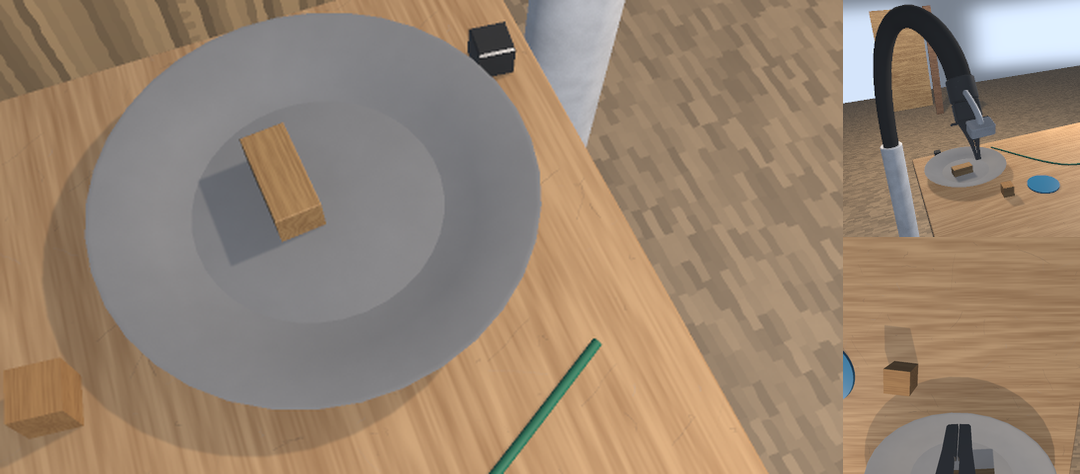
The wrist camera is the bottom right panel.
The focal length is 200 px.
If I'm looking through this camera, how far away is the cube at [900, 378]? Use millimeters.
226 millimetres or so.
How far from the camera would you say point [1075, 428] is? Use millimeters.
About 256 millimetres.
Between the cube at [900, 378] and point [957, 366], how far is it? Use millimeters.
Close to 68 millimetres.
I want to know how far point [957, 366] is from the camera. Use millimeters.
Estimated at 247 millimetres.
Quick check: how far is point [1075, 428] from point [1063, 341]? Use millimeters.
Close to 122 millimetres.
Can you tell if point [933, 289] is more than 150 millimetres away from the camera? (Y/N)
Y
